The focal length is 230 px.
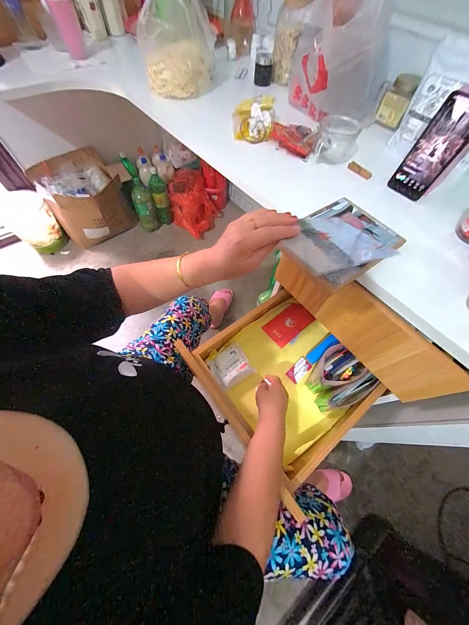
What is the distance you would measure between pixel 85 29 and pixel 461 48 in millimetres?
1170

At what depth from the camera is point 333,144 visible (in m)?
0.541

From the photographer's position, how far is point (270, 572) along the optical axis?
0.390 metres

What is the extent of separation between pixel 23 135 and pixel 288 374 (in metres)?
1.495

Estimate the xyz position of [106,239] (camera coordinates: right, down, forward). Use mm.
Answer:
(-763, -434, 1348)

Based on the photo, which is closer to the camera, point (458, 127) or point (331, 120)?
point (458, 127)

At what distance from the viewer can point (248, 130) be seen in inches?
22.92

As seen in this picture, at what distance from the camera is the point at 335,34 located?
0.472m

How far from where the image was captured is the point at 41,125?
101.0 centimetres

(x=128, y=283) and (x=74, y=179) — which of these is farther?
(x=74, y=179)

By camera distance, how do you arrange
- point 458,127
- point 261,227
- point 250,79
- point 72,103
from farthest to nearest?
1. point 72,103
2. point 250,79
3. point 458,127
4. point 261,227

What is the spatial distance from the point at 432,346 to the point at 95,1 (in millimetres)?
1435

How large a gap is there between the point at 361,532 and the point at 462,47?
1394mm

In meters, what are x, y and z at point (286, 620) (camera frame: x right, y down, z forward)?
(0.163, 0.960, 0.703)

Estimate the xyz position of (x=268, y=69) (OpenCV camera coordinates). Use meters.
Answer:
(0.109, -0.790, 0.734)

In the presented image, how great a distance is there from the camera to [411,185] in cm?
49.1

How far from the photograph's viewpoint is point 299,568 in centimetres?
40.0

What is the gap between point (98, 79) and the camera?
0.750 metres

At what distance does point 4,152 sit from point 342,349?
1610 mm

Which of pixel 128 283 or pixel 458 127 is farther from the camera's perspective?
pixel 458 127

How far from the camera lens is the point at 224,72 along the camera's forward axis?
800mm

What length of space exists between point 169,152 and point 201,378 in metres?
1.331

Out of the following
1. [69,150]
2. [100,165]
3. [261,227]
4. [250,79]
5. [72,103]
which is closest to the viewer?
[261,227]
